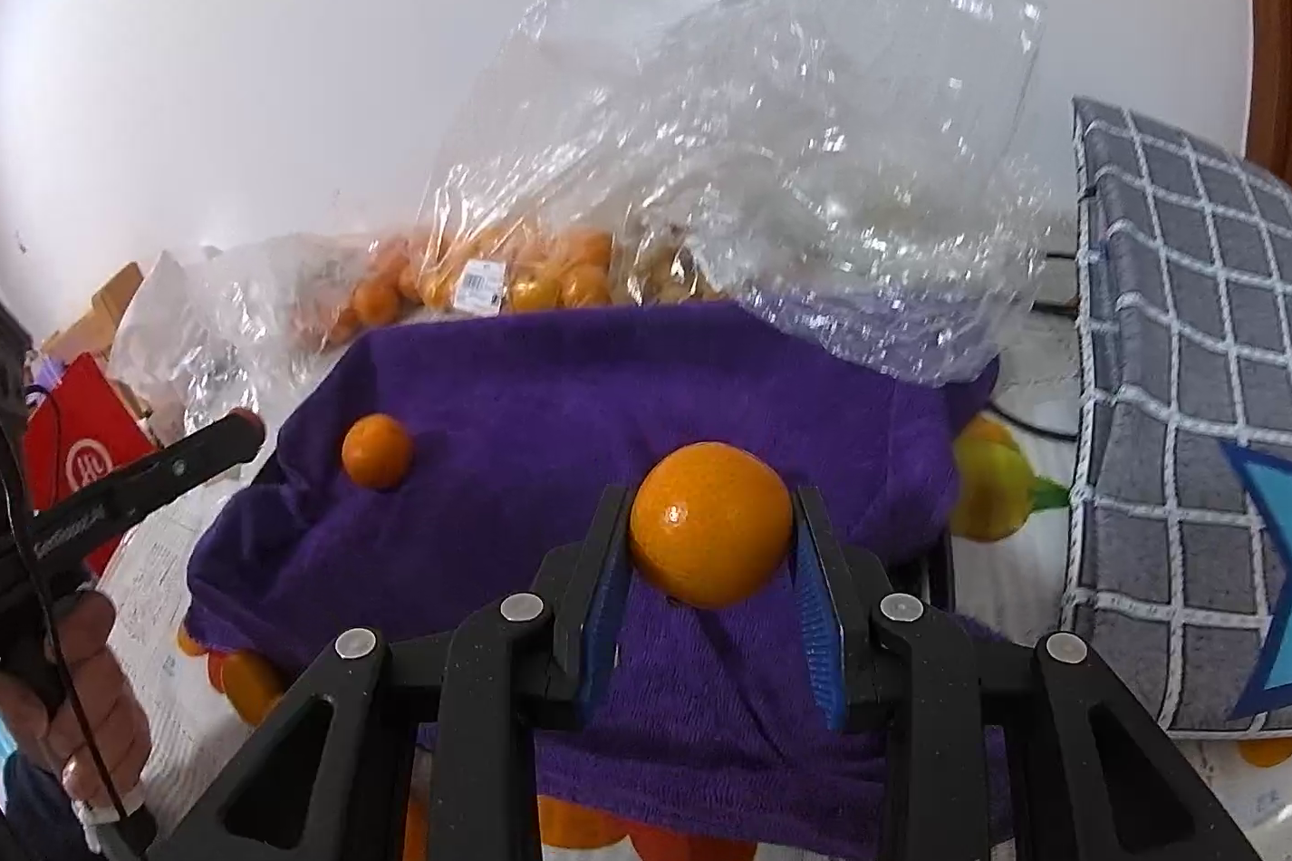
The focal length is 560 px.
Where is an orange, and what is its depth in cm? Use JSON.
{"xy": [712, 513], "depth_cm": 9.9}
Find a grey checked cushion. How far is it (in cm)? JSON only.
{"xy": [1161, 517], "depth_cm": 14.4}
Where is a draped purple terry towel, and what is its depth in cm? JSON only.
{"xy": [521, 415], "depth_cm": 27.9}
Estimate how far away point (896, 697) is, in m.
0.061
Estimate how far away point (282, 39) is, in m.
0.361
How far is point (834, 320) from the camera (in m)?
0.234
